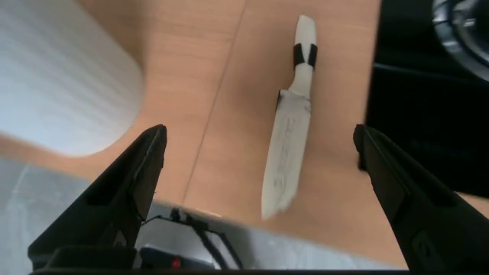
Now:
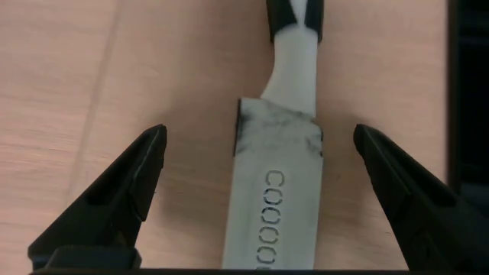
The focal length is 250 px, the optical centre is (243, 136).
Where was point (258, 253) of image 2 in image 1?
[285, 150]
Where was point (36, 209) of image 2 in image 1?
[189, 133]
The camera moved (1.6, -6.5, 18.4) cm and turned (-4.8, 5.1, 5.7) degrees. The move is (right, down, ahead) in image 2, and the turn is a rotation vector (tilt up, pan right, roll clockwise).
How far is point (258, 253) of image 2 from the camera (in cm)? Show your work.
Match in image 1: (285, 150)
Lens distortion: small
Corrected for the turn = (285, 150) rotated by (4.8, -5.1, -5.7) degrees = (263, 126)
Disparity in y = 126 − 253 = -127 px
Pixels from centre = 126 − 136 = -10 px
Depth = (focal length × move down − pixels from centre × move ahead) / disparity = (250 × (-6.5) − (-10) × 18.4) / (-127) = (-1625 − (-184)) / (-127) = -1441 / (-127) = 11.3 cm
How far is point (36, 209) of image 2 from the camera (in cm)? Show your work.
Match in image 1: (189, 133)
Lens distortion: small
Corrected for the turn = (189, 133) rotated by (4.8, -5.1, -5.7) degrees = (164, 118)
Disparity in x = 164 − 36 = 128 px
Pixels from centre = 164 − 243 = -79 px
Depth = (focal length × move right − pixels from centre × move ahead) / disparity = (250 × 1.6 − (-79) × 18.4) / 128 = (400 − (-1453.6)) / 128 = 1853.6 / 128 = 14.5 cm
